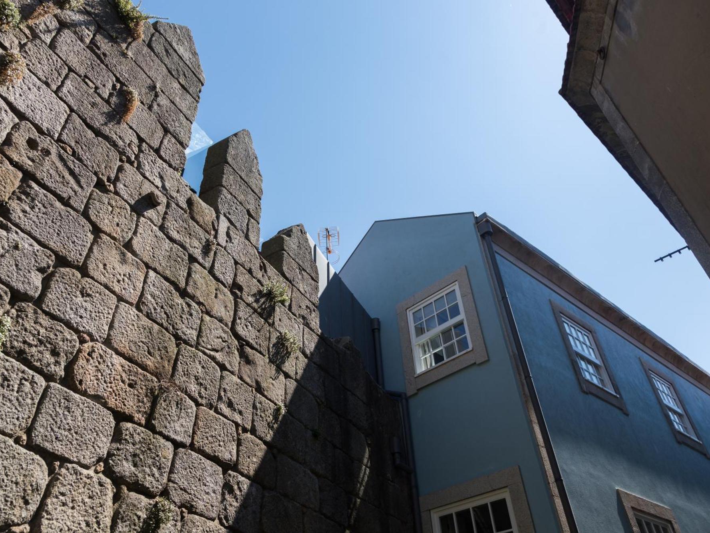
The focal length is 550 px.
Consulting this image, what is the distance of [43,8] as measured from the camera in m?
3.12

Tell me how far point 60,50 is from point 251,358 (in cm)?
232

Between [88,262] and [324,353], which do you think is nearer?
[88,262]

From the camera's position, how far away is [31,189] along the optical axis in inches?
108

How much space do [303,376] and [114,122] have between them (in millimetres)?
2368

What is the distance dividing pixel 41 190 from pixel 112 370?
101cm

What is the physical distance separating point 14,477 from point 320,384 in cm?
268

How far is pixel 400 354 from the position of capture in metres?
7.84

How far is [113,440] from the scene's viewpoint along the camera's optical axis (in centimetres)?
270

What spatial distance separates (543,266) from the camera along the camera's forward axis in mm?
8821

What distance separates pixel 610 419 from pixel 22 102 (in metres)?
7.71

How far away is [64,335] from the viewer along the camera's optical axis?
104 inches

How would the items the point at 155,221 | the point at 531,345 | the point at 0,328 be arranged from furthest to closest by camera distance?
the point at 531,345
the point at 155,221
the point at 0,328

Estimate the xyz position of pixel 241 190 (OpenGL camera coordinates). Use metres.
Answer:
(-0.94, 0.64, -4.53)

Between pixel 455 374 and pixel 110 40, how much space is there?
5.29 metres

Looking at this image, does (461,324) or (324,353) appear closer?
(324,353)

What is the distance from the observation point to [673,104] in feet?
14.2

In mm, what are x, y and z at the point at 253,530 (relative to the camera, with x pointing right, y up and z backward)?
(-624, -1624, -3352)

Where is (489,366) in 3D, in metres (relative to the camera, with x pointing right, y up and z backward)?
(1.62, -1.21, -6.67)

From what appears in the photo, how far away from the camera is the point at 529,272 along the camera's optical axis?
847cm

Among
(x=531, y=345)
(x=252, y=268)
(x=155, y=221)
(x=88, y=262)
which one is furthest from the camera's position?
(x=531, y=345)

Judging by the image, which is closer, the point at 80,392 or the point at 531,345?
the point at 80,392

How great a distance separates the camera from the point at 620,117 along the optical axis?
536 centimetres
